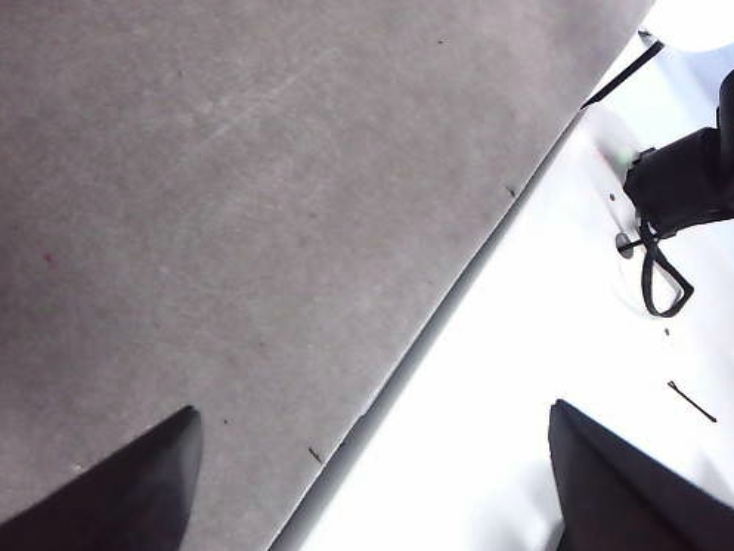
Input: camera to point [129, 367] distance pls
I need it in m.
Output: Approximately 0.273 m.
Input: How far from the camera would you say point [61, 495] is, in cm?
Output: Approximately 9.1 cm.
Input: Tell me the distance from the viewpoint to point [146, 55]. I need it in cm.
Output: Approximately 31.1 cm.
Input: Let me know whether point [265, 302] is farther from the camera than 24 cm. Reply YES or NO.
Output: YES.
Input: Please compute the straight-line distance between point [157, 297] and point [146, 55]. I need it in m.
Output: Approximately 0.115 m.
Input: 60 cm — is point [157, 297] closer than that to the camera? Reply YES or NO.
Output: YES.
